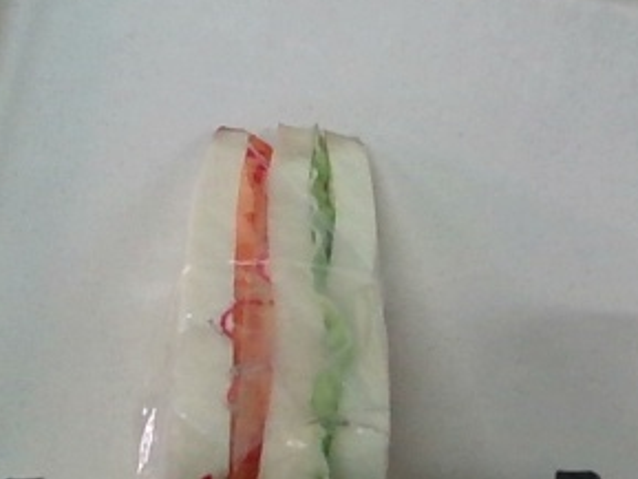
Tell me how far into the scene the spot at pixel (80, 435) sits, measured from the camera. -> ~266mm
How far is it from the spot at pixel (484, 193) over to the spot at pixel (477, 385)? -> ~57mm
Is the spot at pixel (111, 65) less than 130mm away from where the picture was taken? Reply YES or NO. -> NO
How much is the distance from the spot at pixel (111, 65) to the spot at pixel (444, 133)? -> ~107mm
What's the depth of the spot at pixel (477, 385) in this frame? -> ~255mm
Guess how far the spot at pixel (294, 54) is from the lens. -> ~266mm
